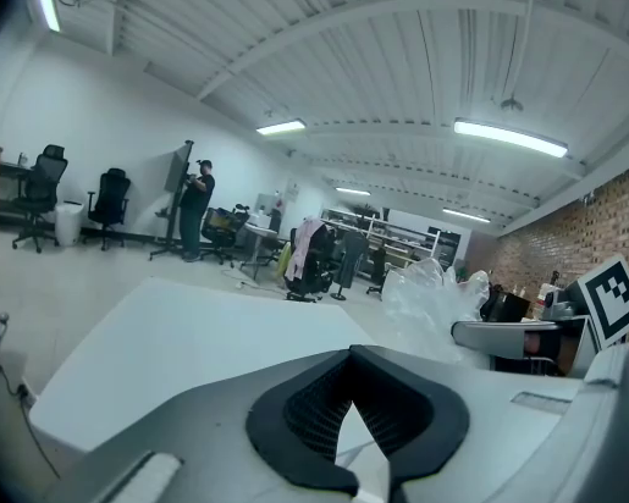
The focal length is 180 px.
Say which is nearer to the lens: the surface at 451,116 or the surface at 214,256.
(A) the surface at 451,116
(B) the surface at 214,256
A

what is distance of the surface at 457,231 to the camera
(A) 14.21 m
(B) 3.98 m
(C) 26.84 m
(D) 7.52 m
B

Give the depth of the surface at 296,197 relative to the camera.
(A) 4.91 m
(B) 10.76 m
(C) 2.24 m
A

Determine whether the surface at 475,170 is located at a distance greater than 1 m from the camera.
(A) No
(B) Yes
B

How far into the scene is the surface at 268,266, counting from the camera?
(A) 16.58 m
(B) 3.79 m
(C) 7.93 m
B

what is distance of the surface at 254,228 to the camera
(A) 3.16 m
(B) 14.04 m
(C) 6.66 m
A

